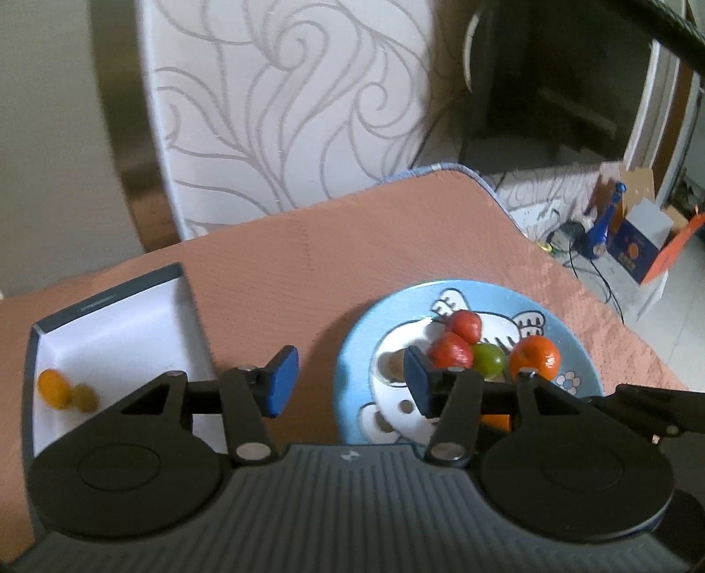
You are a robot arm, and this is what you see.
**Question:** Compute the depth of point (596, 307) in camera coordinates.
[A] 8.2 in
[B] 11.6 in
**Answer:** [B] 11.6 in

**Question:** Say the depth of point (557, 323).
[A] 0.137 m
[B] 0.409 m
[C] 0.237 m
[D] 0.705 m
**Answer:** [C] 0.237 m

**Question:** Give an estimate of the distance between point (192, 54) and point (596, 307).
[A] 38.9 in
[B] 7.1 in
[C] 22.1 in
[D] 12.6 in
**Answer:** [C] 22.1 in

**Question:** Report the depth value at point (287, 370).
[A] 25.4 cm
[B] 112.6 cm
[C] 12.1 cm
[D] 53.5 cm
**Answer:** [C] 12.1 cm

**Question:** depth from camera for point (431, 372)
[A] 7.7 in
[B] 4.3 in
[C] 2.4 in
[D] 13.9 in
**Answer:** [B] 4.3 in

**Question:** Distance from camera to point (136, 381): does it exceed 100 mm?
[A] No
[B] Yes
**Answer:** [B] Yes

